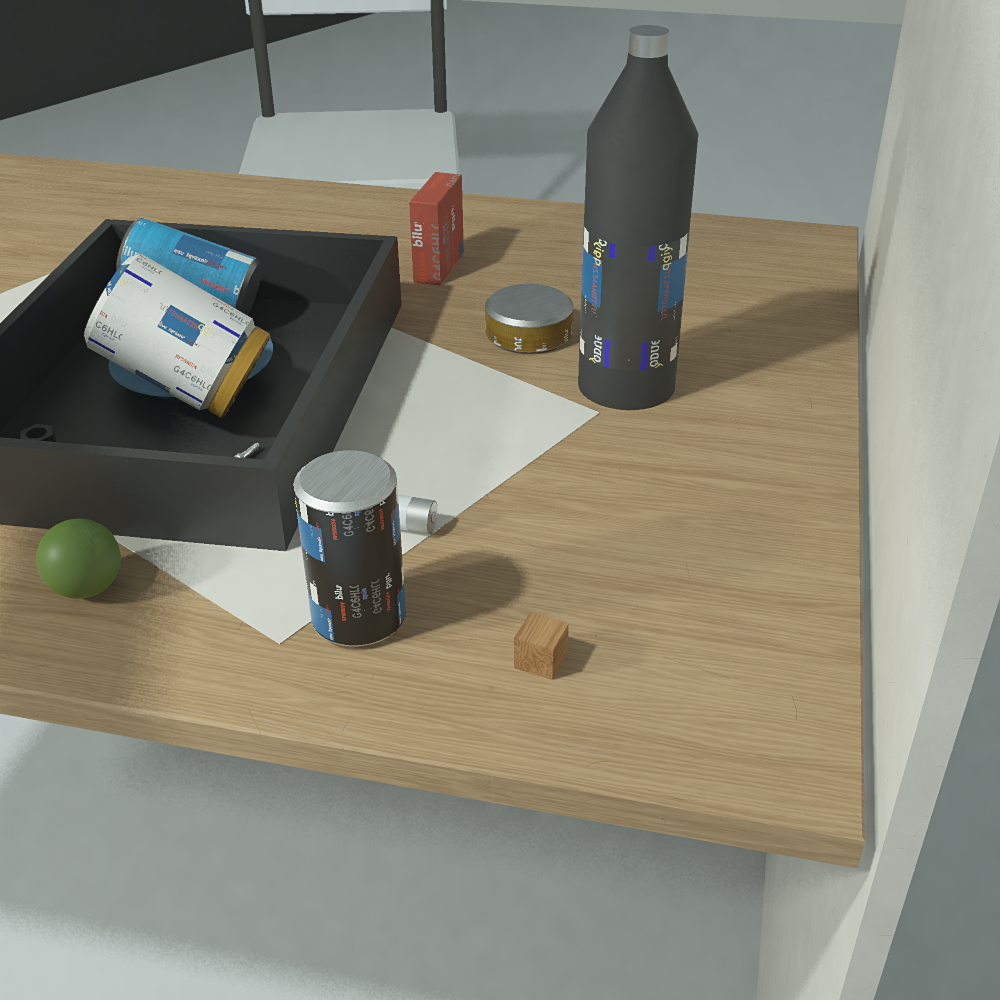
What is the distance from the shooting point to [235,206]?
4.717ft

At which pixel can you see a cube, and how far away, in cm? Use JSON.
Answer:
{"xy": [541, 645], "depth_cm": 79.0}

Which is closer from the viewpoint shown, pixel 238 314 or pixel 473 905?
pixel 238 314

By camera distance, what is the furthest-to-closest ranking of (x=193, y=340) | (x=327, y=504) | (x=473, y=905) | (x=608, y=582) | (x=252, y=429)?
1. (x=473, y=905)
2. (x=252, y=429)
3. (x=193, y=340)
4. (x=608, y=582)
5. (x=327, y=504)

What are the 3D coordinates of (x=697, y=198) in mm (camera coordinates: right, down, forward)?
(562, -858, 3462)

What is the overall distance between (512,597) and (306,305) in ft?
1.601

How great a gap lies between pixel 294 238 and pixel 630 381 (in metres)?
0.376

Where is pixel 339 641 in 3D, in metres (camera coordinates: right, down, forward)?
(-0.108, 0.096, 0.822)

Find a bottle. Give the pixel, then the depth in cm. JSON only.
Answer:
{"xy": [636, 231], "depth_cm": 97.1}

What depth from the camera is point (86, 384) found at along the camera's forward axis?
1.104m

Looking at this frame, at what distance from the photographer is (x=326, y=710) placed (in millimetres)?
782

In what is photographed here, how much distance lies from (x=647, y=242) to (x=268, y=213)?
23.77 inches

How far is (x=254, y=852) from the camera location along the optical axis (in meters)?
1.658

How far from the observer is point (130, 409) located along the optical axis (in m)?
1.069

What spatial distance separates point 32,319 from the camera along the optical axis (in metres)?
1.079

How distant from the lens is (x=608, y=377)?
1.056m

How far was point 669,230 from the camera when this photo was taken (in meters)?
0.977

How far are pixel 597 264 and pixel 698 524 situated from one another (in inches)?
9.25

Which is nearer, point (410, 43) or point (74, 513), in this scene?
point (74, 513)
